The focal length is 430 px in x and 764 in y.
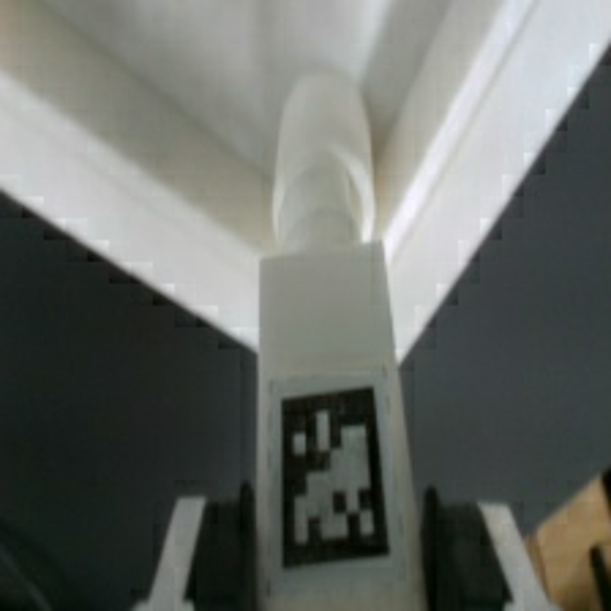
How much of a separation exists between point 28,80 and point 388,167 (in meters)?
0.114

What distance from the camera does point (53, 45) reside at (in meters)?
0.138

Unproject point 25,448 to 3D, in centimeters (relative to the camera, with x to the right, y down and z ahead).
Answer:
(-16.6, 4.9, 25.3)

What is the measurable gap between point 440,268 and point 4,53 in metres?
0.141

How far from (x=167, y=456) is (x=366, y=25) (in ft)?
0.593

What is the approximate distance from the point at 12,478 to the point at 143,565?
9.1 cm

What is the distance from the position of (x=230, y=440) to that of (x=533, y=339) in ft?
0.515

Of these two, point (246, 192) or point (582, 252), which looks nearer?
point (246, 192)

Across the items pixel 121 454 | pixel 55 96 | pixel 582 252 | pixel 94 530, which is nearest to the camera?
pixel 55 96

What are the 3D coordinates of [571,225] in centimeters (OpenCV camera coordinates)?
(10.4, -1.7, 17.1)

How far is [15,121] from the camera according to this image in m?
0.131

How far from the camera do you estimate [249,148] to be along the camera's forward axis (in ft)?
0.528

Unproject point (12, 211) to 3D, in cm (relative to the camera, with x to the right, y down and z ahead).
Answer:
(-12.3, -2.1, 17.9)

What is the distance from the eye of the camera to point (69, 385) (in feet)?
0.742

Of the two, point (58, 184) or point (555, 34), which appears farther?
point (58, 184)

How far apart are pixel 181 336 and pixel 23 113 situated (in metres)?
0.091

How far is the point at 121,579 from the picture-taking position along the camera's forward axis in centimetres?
32.1

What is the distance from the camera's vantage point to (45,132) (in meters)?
0.132

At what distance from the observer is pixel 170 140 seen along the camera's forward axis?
0.147 metres

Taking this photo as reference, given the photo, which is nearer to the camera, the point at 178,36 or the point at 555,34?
the point at 555,34

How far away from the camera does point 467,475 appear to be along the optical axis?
0.247m

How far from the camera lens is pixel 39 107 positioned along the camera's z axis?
0.129 metres

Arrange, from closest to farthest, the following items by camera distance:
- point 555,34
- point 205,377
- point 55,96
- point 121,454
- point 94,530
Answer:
point 555,34
point 55,96
point 205,377
point 121,454
point 94,530
